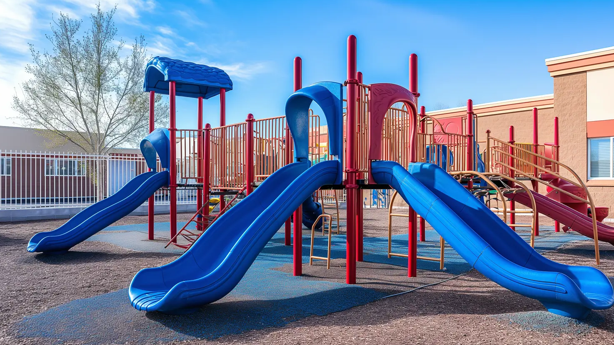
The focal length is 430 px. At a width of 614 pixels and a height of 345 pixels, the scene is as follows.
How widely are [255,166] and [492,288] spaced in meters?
5.46

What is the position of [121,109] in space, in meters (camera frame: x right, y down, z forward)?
(-11.17, -3.79, 26.18)

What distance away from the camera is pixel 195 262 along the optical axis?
549 cm

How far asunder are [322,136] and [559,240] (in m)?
20.4

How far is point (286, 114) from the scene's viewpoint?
7.33 meters

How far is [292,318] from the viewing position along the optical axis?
15.3 feet

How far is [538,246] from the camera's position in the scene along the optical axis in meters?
10.4

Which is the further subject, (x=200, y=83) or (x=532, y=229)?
(x=200, y=83)

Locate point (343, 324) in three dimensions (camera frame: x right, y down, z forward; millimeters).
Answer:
(369, 1562, 4441)

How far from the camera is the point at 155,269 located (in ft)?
17.2

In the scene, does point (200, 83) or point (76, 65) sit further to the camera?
point (76, 65)

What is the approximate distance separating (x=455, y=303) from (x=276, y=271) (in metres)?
3.00

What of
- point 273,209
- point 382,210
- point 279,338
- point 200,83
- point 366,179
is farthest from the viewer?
point 382,210

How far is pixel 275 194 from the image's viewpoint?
673 cm

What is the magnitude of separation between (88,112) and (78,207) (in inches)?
415

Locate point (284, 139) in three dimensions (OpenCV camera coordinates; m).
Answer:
(-0.49, -0.73, 9.65)

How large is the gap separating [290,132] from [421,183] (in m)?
2.61

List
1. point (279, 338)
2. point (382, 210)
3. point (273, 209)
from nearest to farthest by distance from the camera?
point (279, 338) → point (273, 209) → point (382, 210)

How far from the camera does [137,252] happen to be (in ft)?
29.6

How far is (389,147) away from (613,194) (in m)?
12.3

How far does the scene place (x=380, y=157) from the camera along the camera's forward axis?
6.69m

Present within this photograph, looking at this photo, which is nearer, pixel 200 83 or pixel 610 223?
pixel 200 83

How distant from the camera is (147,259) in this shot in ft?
26.9
